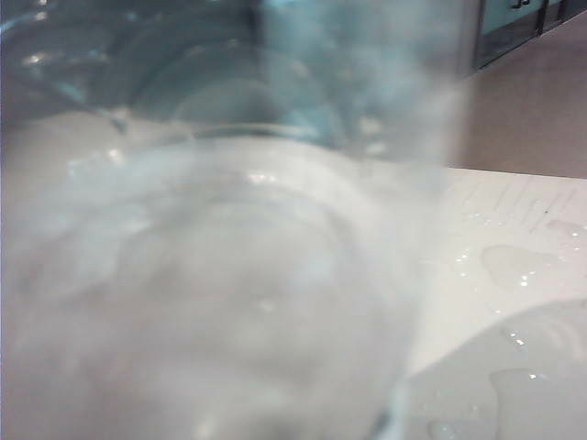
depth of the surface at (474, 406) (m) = 0.166
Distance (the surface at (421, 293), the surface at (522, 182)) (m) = 0.144
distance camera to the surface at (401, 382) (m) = 0.178
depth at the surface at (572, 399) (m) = 0.164
